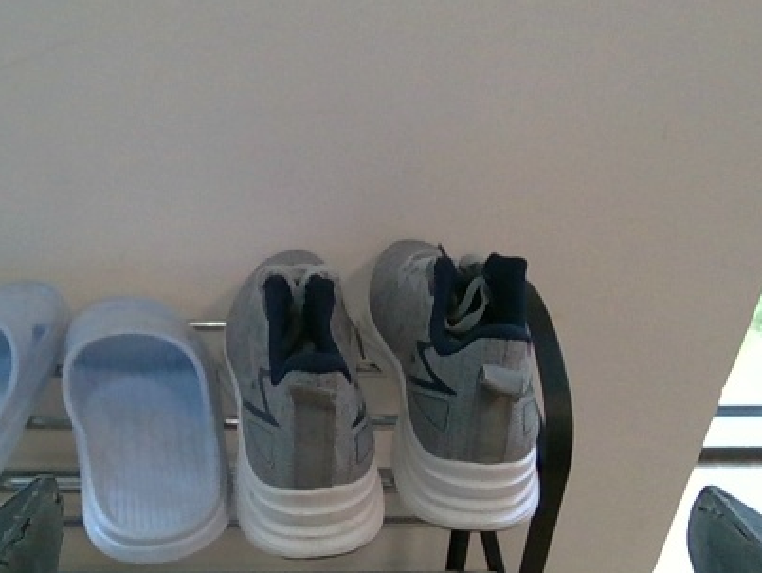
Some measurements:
How far sideways must you move the gripper to be aligned with the sneaker seen at (x=308, y=488)? Tell me briefly.
=> Should be 1.3 cm left.
How far must I push the gripper forward so the fingertips line up with the sneaker seen at (x=308, y=488)? Tell me briefly.
=> Around 23.7 cm forward.
